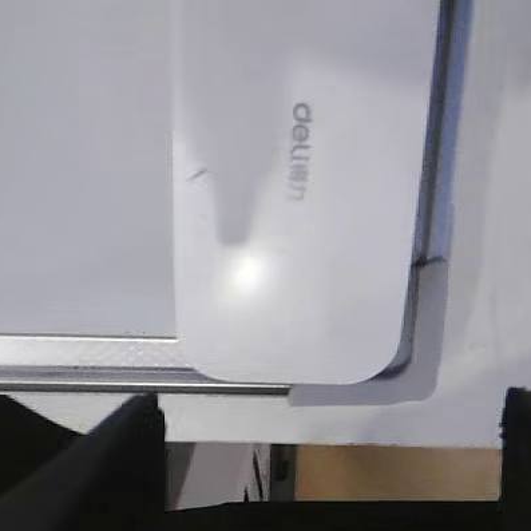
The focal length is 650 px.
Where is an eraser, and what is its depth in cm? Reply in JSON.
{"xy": [296, 201], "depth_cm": 16.2}
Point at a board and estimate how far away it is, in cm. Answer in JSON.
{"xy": [40, 161], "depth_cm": 19.1}
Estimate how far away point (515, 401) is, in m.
0.11
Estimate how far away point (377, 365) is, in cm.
18.4
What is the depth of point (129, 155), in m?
0.19
